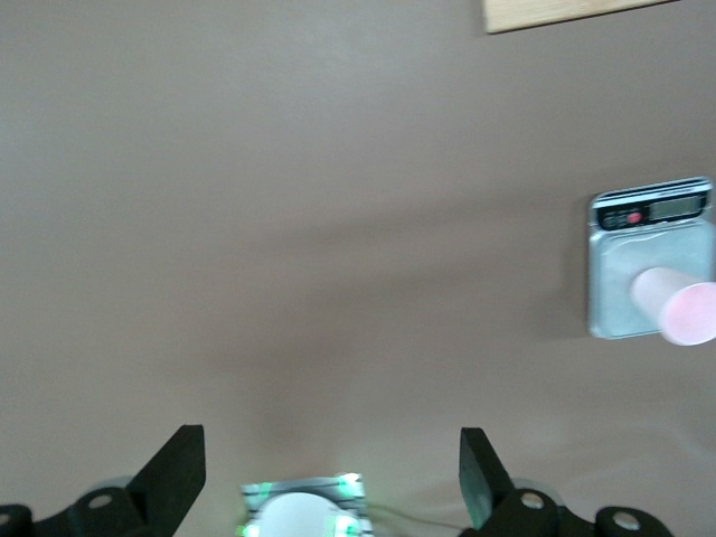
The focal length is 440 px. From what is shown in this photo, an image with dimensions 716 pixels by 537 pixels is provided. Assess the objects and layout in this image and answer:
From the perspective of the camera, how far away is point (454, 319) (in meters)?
0.606

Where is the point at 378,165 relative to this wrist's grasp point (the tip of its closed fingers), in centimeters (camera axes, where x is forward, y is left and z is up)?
(37.3, -3.2, 19.7)

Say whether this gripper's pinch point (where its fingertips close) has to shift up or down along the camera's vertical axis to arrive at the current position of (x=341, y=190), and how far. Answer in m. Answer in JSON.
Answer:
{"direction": "up", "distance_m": 0.167}

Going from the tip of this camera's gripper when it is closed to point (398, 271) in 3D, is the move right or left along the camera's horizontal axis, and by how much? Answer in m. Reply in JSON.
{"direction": "right", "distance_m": 0.060}

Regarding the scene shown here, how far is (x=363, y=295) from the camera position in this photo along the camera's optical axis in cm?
59.5

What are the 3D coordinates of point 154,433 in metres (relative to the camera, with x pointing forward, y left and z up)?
(0.670, 0.322, -0.249)

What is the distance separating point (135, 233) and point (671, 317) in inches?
25.73

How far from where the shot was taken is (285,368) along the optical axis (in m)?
0.632

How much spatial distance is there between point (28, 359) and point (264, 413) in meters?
0.351

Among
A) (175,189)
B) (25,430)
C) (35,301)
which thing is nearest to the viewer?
(175,189)

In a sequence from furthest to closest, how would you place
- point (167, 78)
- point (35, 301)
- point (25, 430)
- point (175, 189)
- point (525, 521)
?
point (25, 430) > point (35, 301) > point (175, 189) > point (167, 78) > point (525, 521)

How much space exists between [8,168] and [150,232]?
185 millimetres

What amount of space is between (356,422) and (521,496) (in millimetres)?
584

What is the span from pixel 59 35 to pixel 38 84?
2.49 inches

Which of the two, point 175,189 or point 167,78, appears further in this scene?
point 175,189

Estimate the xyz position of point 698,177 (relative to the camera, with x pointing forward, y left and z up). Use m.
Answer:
(0.523, -0.410, 0.117)

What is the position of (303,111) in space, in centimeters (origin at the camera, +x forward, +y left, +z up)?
(51.7, 6.9, 19.4)

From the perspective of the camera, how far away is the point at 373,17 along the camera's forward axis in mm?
485

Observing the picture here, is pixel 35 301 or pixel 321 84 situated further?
pixel 35 301

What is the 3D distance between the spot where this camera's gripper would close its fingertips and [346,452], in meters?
0.562

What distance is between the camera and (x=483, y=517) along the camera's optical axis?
11.7cm

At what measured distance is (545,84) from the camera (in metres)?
0.507

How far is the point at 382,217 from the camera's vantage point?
0.560 metres

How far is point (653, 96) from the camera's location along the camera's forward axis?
20.13 inches

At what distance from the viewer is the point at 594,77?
1.657 ft

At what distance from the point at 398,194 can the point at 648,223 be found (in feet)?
1.030

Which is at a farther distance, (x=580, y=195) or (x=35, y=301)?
(x=35, y=301)
